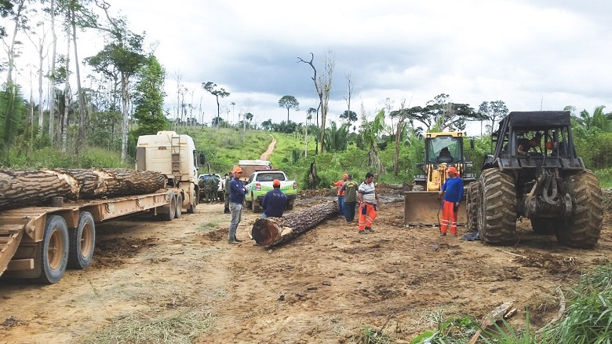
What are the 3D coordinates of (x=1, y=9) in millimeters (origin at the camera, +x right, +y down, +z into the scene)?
(-17654, -9408, 28016)

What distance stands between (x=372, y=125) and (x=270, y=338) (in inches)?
814

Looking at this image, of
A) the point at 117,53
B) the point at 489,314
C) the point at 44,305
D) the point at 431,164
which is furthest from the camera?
the point at 117,53

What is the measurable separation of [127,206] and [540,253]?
25.4ft

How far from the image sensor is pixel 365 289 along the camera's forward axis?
6.16m

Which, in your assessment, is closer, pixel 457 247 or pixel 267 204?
pixel 457 247

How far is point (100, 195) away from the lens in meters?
9.48

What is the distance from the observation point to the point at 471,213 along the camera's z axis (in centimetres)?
1073

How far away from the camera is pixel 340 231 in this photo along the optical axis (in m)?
11.8

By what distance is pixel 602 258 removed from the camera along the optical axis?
7.29 metres

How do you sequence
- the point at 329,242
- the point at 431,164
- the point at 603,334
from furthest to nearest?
the point at 431,164 > the point at 329,242 > the point at 603,334

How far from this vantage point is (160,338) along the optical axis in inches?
183

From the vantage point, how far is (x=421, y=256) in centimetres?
814

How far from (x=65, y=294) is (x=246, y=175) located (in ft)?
62.4

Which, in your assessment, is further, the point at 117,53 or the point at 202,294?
the point at 117,53

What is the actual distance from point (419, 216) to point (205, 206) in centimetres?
1199

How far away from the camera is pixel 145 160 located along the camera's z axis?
53.9 feet

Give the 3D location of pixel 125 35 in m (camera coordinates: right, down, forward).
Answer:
(-11.92, -8.97, 31.80)

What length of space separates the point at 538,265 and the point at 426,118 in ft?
135

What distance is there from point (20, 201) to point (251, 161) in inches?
786

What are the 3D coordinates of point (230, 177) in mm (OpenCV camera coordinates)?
(-2830, 220, 18031)

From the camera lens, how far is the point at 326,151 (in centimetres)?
3603

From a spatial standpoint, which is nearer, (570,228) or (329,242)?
(570,228)
